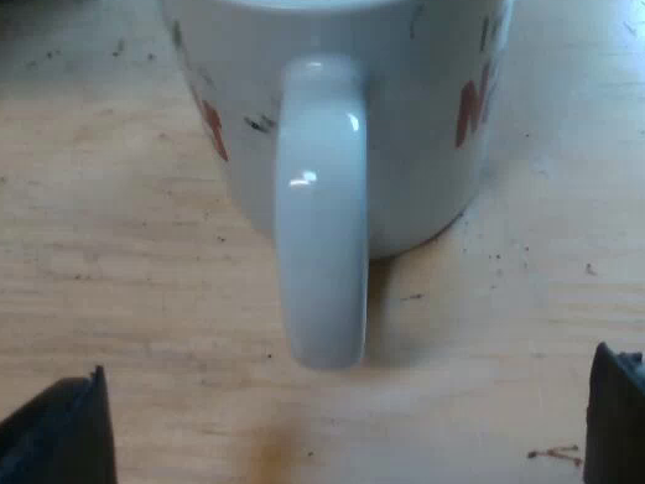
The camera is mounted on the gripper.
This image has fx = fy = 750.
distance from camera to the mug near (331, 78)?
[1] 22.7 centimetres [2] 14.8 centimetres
[2] 14.8 centimetres
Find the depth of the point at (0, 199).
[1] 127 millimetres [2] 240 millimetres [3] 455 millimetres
[2] 240 millimetres
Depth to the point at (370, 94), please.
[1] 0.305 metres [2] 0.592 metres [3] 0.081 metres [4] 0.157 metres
[4] 0.157 metres
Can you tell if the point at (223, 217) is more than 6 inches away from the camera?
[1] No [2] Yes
[2] Yes
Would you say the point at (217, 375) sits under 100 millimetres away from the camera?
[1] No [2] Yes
[1] No
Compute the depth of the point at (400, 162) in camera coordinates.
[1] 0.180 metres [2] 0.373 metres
[1] 0.180 metres
